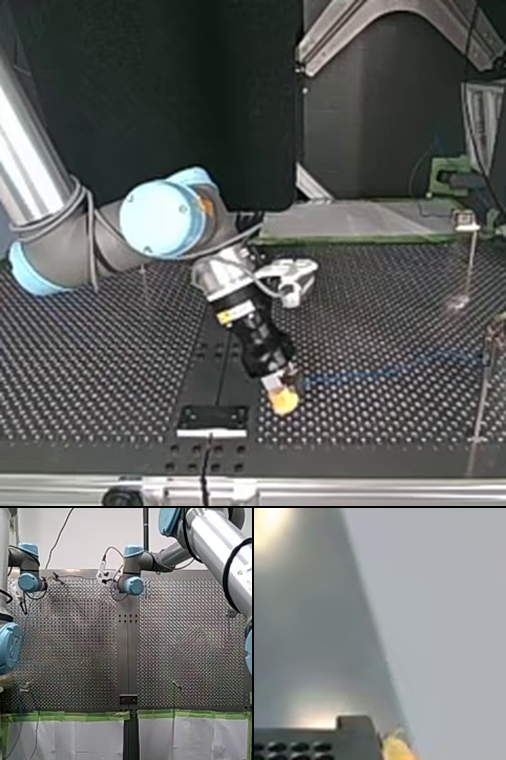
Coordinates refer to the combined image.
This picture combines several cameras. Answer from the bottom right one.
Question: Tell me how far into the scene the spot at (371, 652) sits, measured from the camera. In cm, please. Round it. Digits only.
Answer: 24

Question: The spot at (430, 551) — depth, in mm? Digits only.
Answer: 255

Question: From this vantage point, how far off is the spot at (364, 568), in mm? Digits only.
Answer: 244

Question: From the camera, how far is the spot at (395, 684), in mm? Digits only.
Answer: 244

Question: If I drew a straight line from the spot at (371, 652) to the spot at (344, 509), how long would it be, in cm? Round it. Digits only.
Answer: 5

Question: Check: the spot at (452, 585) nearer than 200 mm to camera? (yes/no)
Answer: no

